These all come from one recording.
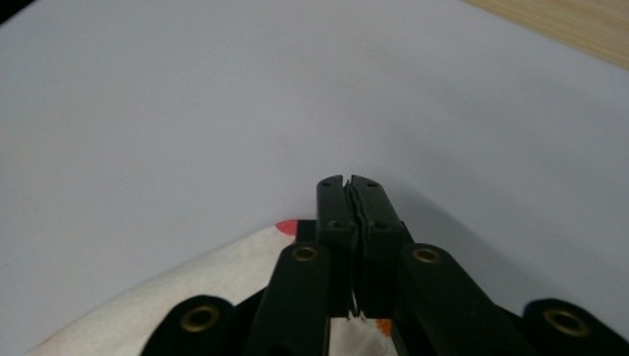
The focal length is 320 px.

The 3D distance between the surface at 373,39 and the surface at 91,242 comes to 17.1 centimeters.
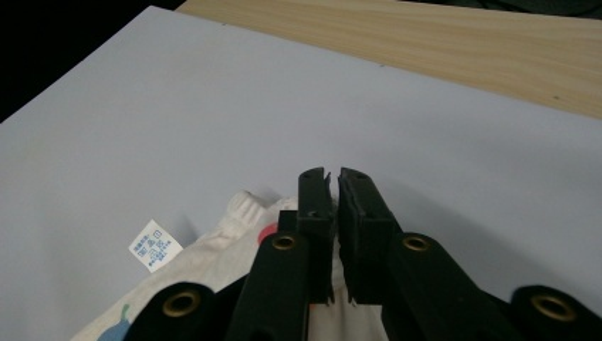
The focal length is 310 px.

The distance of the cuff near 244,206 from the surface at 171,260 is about 4.6 centimeters.
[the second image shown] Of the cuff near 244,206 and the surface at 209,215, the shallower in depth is the cuff near 244,206.
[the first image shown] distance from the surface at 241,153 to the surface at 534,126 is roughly 12.6 centimeters
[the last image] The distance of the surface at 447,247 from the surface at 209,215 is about 12.9 centimeters.
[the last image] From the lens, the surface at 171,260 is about 14.4 centimeters away.
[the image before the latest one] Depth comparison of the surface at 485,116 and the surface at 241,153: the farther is the surface at 241,153.
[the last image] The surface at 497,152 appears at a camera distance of 14.4 centimeters.
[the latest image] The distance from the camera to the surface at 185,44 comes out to 33.5 centimeters.
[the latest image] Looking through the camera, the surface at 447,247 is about 12.8 centimeters away.
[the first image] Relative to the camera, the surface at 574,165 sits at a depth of 11.8 centimeters.
